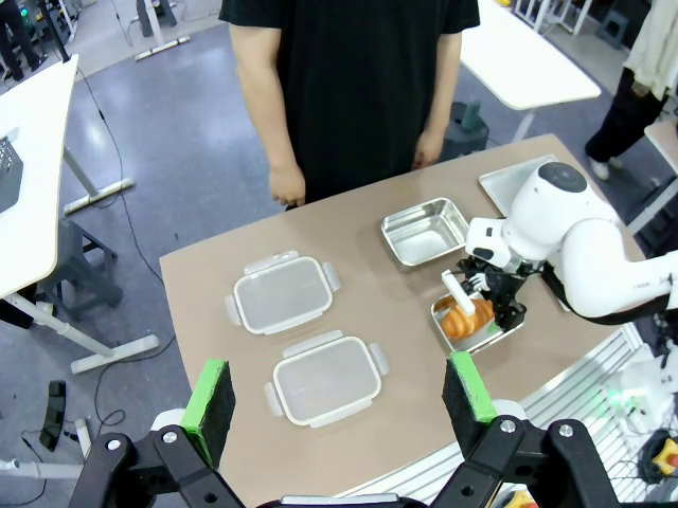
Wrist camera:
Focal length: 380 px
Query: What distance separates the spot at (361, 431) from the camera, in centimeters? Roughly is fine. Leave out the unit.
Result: 66
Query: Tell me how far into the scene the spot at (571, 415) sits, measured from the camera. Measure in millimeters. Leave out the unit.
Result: 793
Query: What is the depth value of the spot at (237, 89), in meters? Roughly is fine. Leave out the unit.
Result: 2.39
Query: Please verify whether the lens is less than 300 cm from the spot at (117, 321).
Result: Yep
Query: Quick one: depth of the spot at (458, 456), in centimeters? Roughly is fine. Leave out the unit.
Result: 75
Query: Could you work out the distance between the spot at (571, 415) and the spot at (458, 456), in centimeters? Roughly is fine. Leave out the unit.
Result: 33
